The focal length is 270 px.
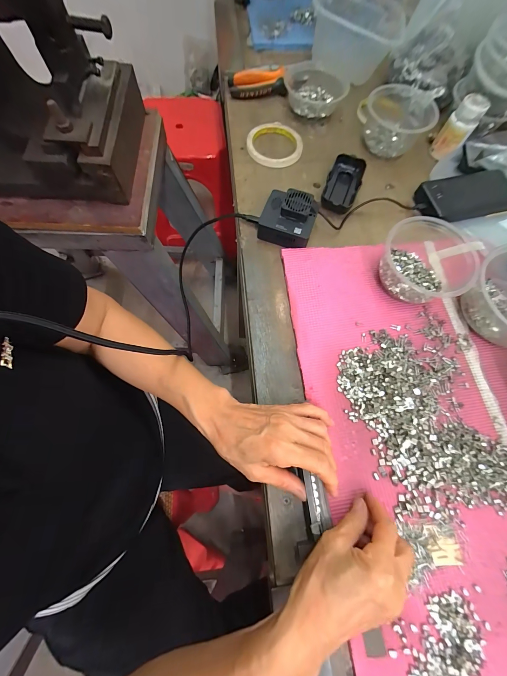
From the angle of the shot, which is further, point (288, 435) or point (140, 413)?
point (140, 413)

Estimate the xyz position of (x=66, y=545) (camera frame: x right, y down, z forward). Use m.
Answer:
(-0.177, 0.196, 0.255)

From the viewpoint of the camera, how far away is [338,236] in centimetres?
42.7

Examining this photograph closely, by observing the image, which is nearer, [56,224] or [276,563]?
[276,563]

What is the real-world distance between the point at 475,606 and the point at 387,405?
20.4 centimetres

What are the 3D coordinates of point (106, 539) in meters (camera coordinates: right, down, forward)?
(-0.176, 0.242, 0.323)

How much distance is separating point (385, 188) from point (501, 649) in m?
0.598

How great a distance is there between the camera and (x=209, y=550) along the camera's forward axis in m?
0.840

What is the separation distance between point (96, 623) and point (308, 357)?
0.467 metres

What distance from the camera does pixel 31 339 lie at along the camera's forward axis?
0.226 m

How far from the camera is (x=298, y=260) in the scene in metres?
0.393

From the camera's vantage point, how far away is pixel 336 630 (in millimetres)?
206

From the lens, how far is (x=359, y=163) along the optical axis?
1.480 ft

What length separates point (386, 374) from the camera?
33.5cm

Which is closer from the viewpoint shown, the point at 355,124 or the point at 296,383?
the point at 296,383

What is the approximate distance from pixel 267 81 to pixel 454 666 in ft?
2.746

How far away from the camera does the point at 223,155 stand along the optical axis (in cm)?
81.5

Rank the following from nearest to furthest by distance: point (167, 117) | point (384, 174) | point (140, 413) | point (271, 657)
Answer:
point (271, 657) < point (140, 413) < point (384, 174) < point (167, 117)

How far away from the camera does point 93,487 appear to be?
28.9 centimetres

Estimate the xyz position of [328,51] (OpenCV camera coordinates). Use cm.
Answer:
(15.6, -60.0, 56.4)

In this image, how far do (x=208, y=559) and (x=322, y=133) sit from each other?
3.643ft

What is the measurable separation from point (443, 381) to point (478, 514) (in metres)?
0.146

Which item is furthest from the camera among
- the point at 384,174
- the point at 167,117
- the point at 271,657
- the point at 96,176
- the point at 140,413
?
the point at 167,117
